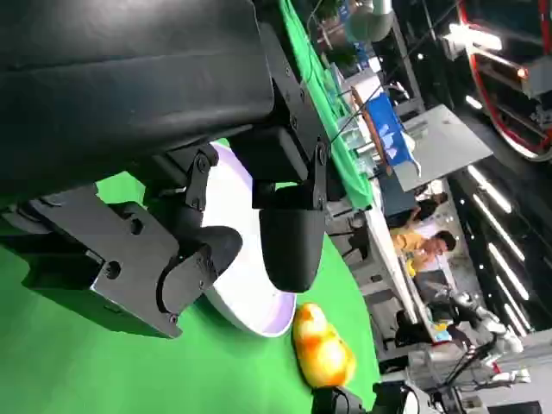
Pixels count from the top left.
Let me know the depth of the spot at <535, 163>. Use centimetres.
482.2
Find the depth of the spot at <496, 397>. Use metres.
2.185
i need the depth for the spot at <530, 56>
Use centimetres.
442.8
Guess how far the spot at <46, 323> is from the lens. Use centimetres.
15.3
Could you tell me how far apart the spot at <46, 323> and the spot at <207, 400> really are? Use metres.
0.122
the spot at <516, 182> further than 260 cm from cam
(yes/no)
Yes.
